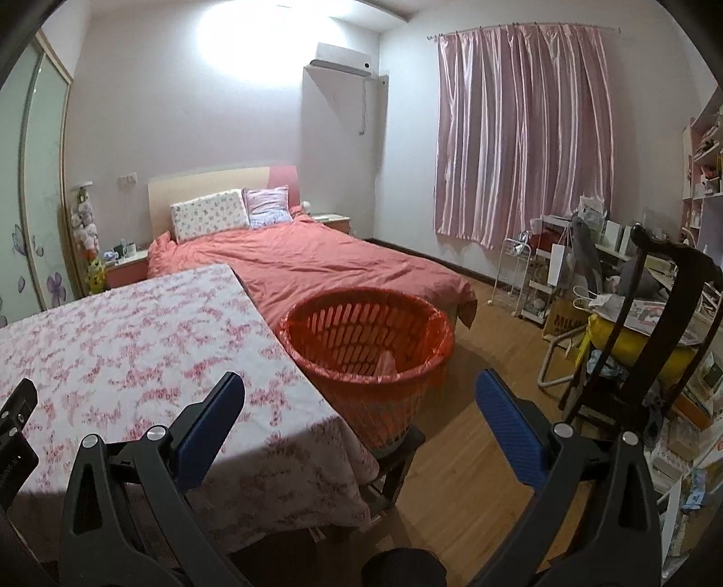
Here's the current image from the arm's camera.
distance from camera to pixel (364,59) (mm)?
2416 millimetres.
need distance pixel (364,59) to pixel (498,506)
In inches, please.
155.2 inches.
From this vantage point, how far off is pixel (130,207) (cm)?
167.8 centimetres.
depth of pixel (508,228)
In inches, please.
82.7 inches.
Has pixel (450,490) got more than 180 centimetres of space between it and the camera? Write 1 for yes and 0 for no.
0
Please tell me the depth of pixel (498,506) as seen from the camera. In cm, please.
67.2 centimetres.
